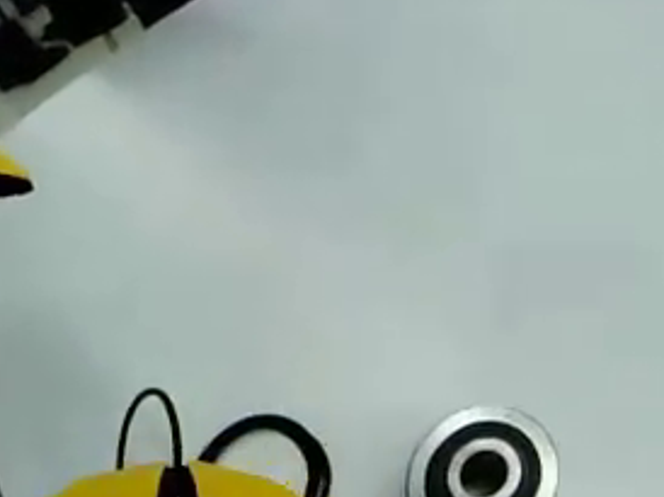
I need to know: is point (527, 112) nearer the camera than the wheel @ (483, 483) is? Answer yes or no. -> No.
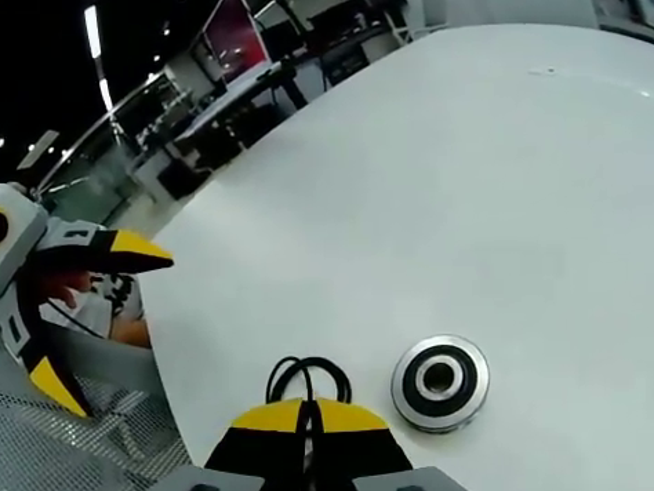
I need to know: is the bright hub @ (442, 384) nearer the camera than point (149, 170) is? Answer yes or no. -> Yes.
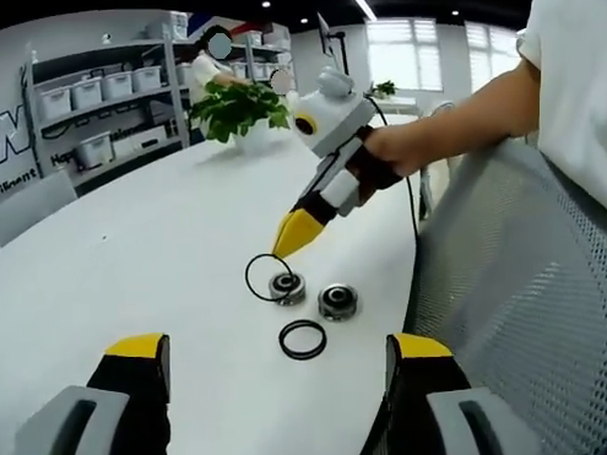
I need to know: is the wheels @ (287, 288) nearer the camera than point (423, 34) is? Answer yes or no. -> Yes.
